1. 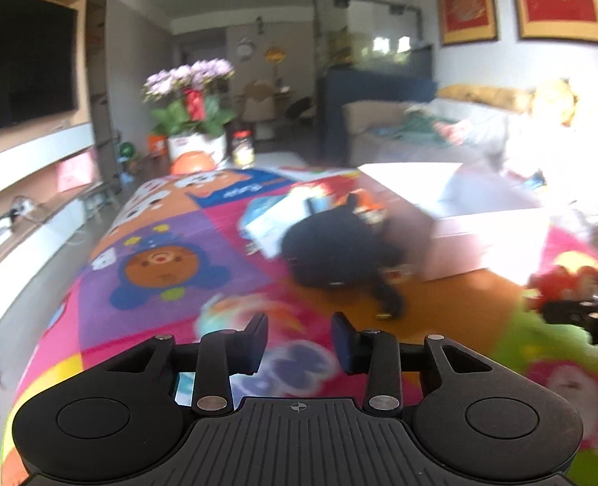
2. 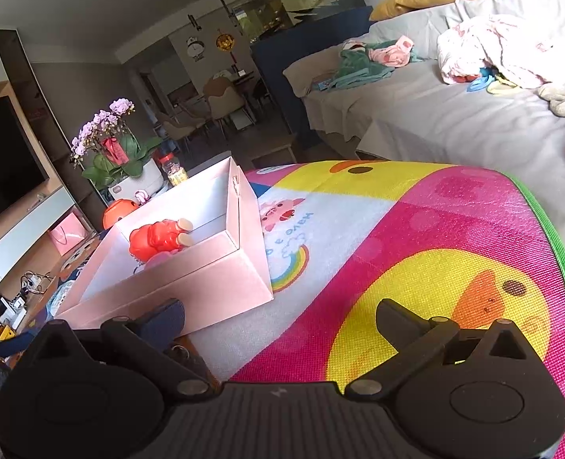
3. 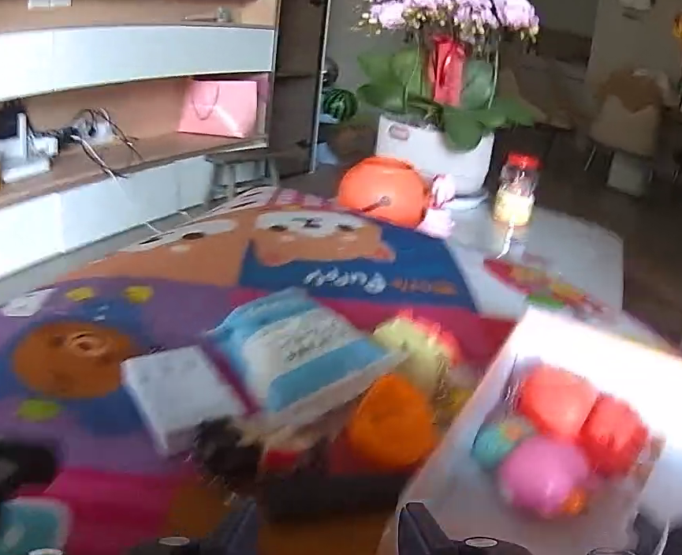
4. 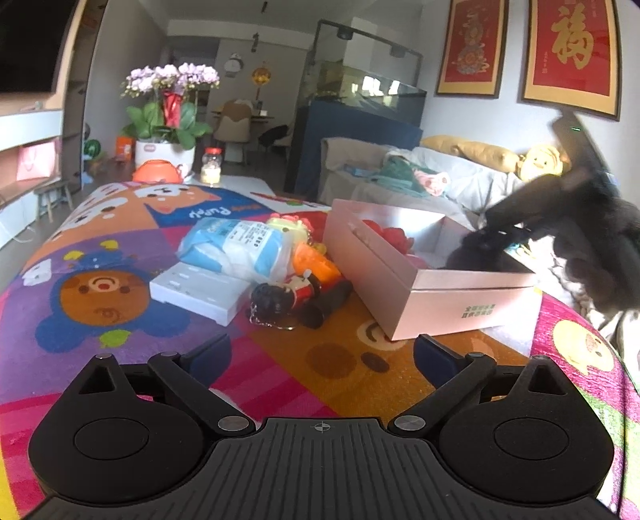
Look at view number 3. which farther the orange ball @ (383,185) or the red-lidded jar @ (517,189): The red-lidded jar.
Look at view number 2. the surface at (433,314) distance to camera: 0.142 metres.
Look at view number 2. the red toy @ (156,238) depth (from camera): 0.328 metres.
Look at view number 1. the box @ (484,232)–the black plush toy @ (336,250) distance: 0.167 metres.
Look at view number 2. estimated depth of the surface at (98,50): 3.594 metres.
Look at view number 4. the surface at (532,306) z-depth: 0.346 metres.
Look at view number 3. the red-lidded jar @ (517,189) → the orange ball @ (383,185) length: 0.391 metres.
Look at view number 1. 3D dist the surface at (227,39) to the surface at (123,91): 2.609 metres.
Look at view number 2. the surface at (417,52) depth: 1.220 metres.
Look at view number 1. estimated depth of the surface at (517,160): 0.880 metres.
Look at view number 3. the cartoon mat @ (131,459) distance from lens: 0.282 metres.
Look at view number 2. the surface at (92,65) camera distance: 3.314 metres.
